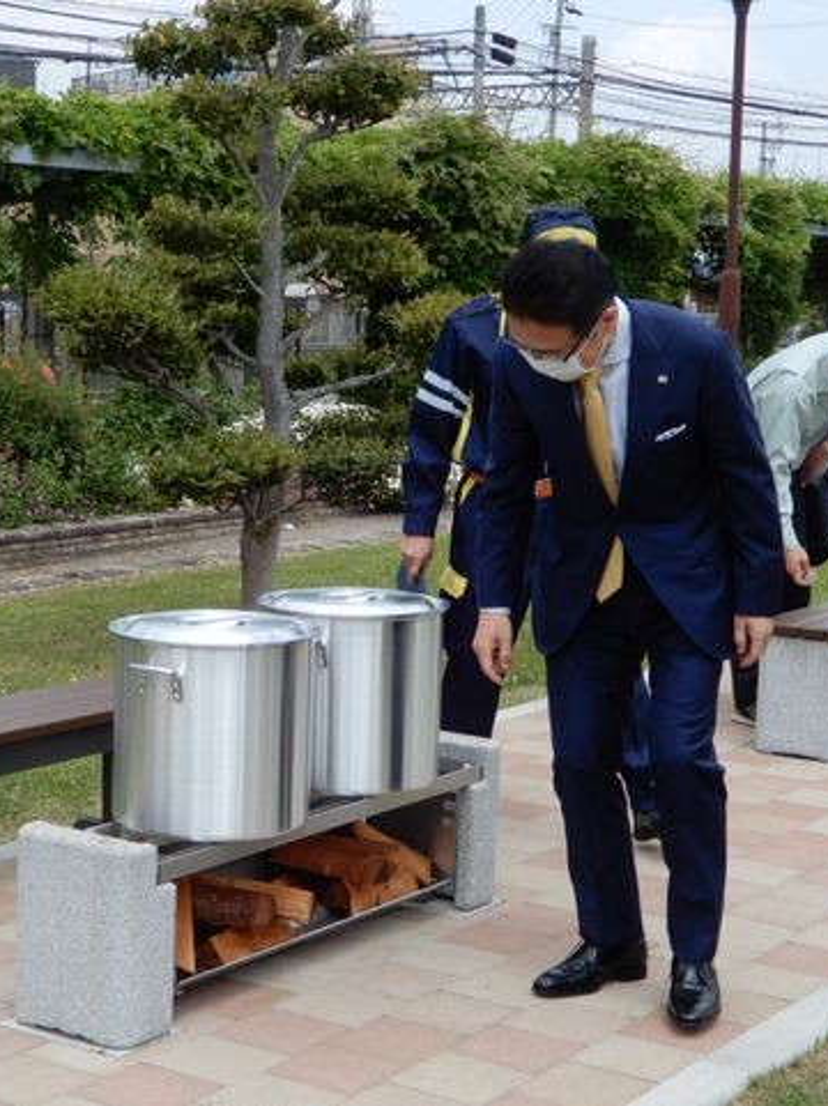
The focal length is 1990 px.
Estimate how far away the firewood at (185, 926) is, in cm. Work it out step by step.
Endpoints: (182, 878), (186, 974)
True size ≈ 24.5 cm
Size in pixels = √((186 − 182)² + (974 − 878)²) = 96 px
Depth = focal length × true size ÷ size in pixels = 1990 × 24.5 ÷ 96 = 507.9 cm
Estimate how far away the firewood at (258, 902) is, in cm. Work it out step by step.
Endpoints: (189, 899), (314, 909)
True size ≈ 33.5 cm
Size in pixels = √((314 − 189)² + (909 − 899)²) = 125 px
Depth = focal length × true size ÷ size in pixels = 1990 × 33.5 ÷ 125 = 533.3 cm
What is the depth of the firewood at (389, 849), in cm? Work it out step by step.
Endpoints: (360, 822), (432, 881)
True size ≈ 27.4 cm
Size in pixels = √((432 − 360)² + (881 − 822)²) = 93 px
Depth = focal length × true size ÷ size in pixels = 1990 × 27.4 ÷ 93 = 586.3 cm
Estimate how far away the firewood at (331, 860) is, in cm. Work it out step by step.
Endpoints: (274, 849), (388, 873)
True size ≈ 33.2 cm
Size in pixels = √((388 − 274)² + (873 − 849)²) = 116 px
Depth = focal length × true size ÷ size in pixels = 1990 × 33.2 ÷ 116 = 569.6 cm
